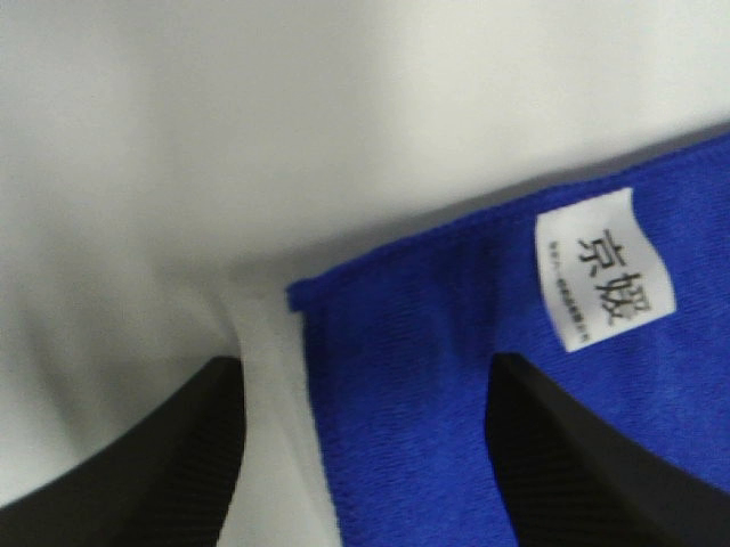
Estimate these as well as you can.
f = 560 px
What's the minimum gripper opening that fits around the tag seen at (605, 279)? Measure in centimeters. The tag seen at (605, 279): about 3 cm.
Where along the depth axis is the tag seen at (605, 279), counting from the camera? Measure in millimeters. About 131 mm from the camera.
